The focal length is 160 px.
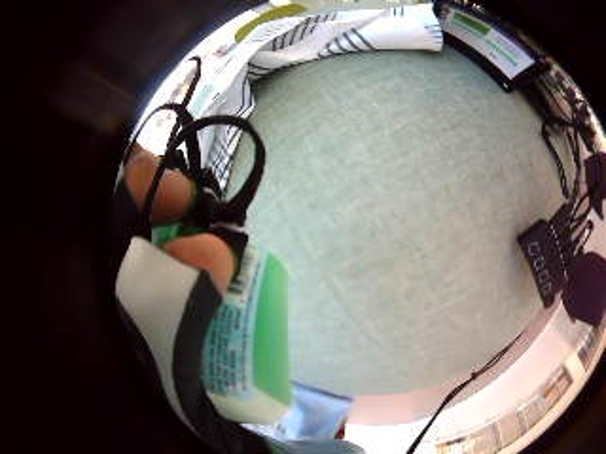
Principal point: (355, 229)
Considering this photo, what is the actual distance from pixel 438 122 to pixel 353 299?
6.68 inches

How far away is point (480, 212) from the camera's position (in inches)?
3.87

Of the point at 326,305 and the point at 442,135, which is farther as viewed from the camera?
the point at 326,305

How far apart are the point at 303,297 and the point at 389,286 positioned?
0.279 ft

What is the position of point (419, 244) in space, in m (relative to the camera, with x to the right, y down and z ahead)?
(0.049, 0.012, 0.113)

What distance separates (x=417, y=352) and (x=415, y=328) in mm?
45

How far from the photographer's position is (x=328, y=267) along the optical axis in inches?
5.13

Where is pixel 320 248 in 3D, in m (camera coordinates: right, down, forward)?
(-0.029, 0.017, 0.129)

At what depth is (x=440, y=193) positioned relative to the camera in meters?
0.104

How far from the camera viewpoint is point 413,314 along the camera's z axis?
0.122 metres

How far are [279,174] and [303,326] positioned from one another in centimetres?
16.4

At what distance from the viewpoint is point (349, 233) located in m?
0.122

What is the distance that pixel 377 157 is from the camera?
4.28 inches

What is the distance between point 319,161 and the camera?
0.386 feet

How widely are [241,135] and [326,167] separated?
130 millimetres

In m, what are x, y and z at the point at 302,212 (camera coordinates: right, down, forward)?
(-0.045, -0.014, 0.127)

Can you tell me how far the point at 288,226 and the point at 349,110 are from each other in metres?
0.114

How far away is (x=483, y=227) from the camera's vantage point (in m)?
0.099

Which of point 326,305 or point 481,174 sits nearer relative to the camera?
point 481,174

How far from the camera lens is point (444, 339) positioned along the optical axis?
120 mm
